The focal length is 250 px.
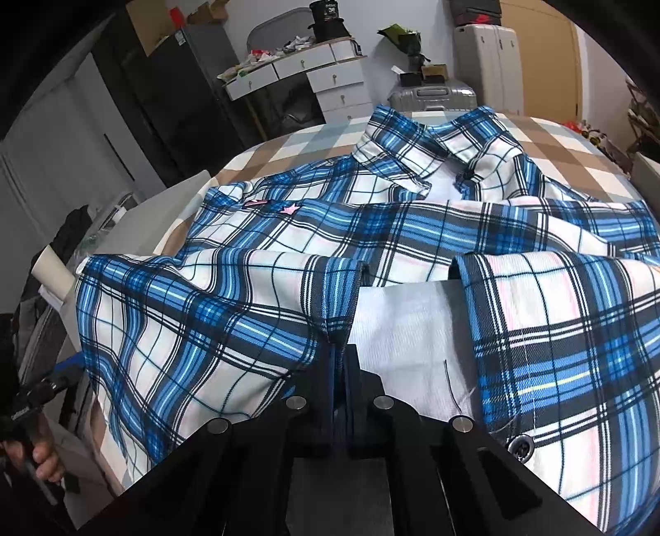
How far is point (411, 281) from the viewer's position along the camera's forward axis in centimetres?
14.8

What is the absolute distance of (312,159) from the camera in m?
0.340

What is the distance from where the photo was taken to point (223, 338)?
127 millimetres

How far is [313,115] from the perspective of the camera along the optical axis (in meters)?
1.452

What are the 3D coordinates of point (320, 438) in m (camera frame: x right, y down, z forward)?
(-0.004, 0.044, 0.064)

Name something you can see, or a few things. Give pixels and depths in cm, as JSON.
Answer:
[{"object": "checked bed", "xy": [289, 144], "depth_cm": 41.9}]

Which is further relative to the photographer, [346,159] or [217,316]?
[346,159]

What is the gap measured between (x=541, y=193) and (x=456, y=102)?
1213 mm

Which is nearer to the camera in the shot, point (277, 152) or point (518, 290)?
point (518, 290)

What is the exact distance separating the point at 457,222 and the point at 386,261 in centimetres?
5.5

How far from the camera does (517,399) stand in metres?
0.068

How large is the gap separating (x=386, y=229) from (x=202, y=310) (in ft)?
0.431

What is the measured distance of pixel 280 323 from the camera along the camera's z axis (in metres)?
0.126

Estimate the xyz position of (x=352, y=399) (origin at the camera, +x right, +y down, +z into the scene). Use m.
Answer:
(0.006, 0.037, 0.078)

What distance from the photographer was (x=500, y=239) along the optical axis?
0.133 m

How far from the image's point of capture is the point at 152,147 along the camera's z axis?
1685mm

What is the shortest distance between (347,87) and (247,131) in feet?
2.724

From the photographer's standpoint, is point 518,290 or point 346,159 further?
point 346,159
